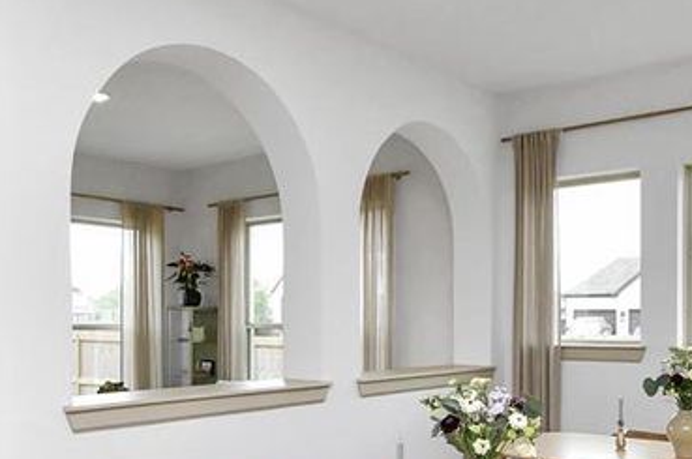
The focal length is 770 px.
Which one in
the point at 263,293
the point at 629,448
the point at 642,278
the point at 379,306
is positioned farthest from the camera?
the point at 263,293

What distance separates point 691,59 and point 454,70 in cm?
147

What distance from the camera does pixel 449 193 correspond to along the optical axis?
5.72m

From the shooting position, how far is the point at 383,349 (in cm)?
609

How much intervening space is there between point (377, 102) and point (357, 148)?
383 millimetres

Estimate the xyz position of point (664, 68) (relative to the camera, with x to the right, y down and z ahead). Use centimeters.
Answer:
(205, -102, 515)

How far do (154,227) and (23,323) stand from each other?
16.5 feet

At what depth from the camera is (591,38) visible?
466 cm

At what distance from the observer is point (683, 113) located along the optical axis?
198 inches

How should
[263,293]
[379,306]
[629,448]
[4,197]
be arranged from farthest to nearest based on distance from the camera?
[263,293]
[379,306]
[629,448]
[4,197]

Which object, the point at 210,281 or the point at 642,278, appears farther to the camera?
the point at 210,281

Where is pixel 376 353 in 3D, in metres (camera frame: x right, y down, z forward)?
(0.24, 1.01, 6.11)

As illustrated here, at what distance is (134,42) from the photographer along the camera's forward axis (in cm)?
335

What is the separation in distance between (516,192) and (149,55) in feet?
9.78

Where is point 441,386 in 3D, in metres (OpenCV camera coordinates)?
(0.61, 1.03, 4.92)

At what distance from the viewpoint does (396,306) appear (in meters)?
6.35

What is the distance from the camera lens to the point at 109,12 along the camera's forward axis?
326 centimetres

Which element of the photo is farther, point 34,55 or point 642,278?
point 642,278

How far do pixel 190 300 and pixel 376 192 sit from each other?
2488 mm

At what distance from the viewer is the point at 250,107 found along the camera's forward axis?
4.13 m

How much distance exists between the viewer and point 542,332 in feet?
17.5

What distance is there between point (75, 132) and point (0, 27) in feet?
1.53
